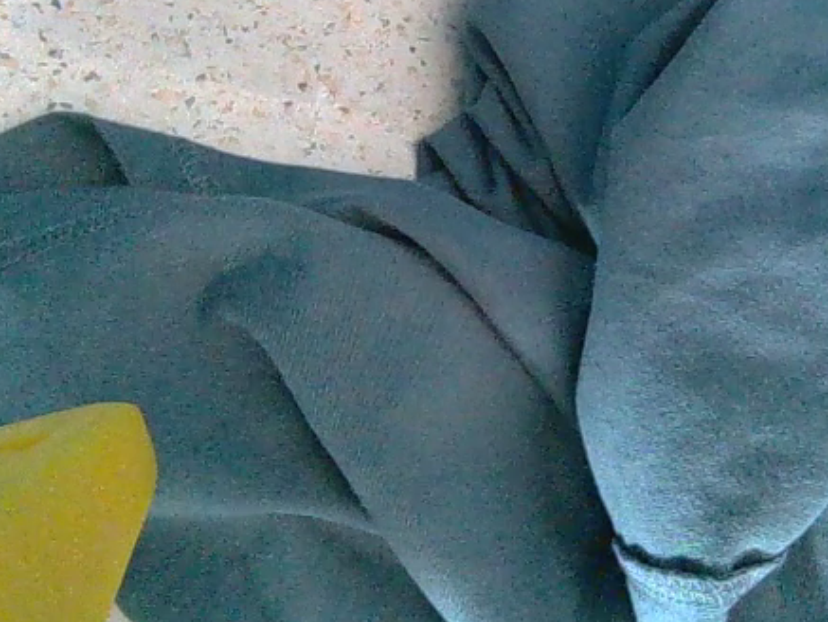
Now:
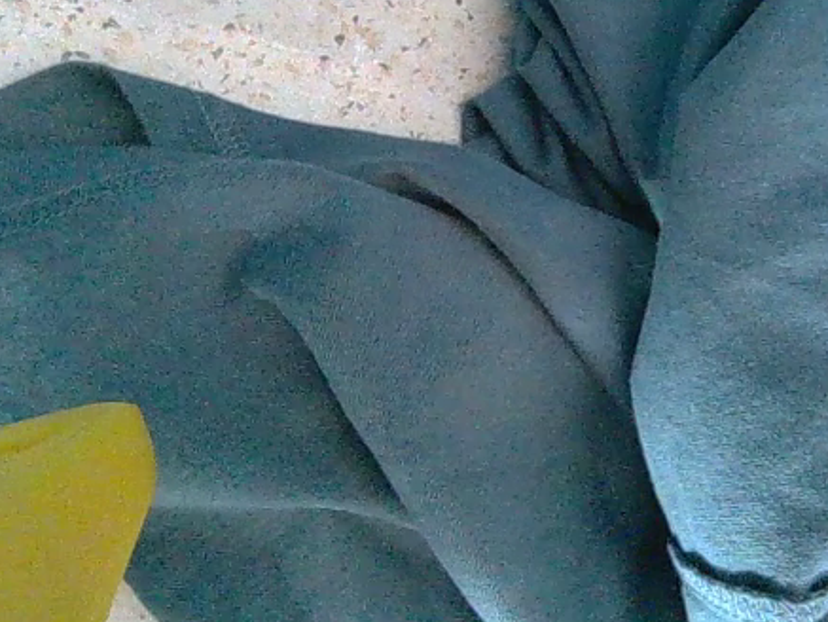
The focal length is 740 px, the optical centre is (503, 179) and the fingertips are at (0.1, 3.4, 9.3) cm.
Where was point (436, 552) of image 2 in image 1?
[397, 553]
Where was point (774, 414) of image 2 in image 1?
[699, 412]
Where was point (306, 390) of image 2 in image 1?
[274, 405]
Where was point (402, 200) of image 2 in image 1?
[361, 231]
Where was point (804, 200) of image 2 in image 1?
[722, 219]
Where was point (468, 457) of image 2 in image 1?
[425, 465]
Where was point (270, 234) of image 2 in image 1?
[239, 264]
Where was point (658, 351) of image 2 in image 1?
[598, 362]
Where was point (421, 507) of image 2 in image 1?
[381, 511]
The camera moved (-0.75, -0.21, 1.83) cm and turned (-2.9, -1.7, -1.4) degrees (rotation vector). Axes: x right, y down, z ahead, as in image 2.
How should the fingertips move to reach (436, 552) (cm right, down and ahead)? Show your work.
Same point in image 1: (397, 553)
Lens distortion: small
Without the rotation = (397, 553) rotated by (2.9, 1.7, 1.4) degrees = (413, 503)
Parallax in y = 503 - 552 = -49 px
Pixels from centre = 503 - 179 = 324 px
Depth = (focal length * move down - pixels from centre * move ahead) / parallax = (740 * (-0.21) - 324 * 1.83) / (-49) = (-155.4 - 592.92) / (-49) = -748.32 / (-49) = 15.3 cm
Right of the camera = (x - centre x) * depth / focal length = (436 - 503) * 15.3 / 740 = -1.4 cm
Down from the camera = (y - centre y) * depth / focal length = (552 - 179) * 15.3 / 740 = 7.7 cm
From the fingertips = (right, down, depth) - fingertips = (-1.4, 7.7, 15.3) - (0.1, 3.4, 9.3) = (-1.5, 4.3, 6.0) cm
Would the fingertips close on that exact spot? no
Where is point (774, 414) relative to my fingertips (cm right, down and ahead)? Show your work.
Same point in image 1: (699, 412)
Lens distortion: small
Without the rotation = (699, 412) rotated by (2.9, 1.7, 1.4) degrees = (714, 378)
Parallax in x = 714 - 774 = -60 px
Pixels from centre = 714 - 503 = 211 px
Depth = (focal length * move right - pixels from centre * move ahead) / parallax = (740 * (-0.75) - 211 * 1.83) / (-60) = (-555 - 386.13) / (-60) = -941.13 / (-60) = 15.7 cm
Right of the camera = (x - centre x) * depth / focal length = (774 - 503) * 15.7 / 740 = 5.7 cm
Down from the camera = (y - centre y) * depth / focal length = (414 - 179) * 15.7 / 740 = 5.0 cm
From the fingertips = (right, down, depth) - fingertips = (5.7, 5.0, 15.7) - (0.1, 3.4, 9.3) = (5.6, 1.6, 6.4) cm
Would the fingertips close on that exact spot? no
